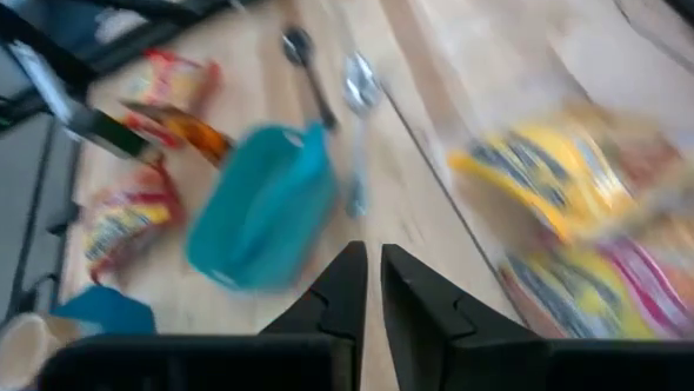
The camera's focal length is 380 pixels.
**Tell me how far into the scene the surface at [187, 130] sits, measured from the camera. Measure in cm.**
40.7 cm

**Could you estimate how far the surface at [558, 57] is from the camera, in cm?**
35.9 cm

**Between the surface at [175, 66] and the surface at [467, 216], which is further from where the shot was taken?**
The surface at [175, 66]

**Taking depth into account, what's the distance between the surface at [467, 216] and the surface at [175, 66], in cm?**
41.6 cm

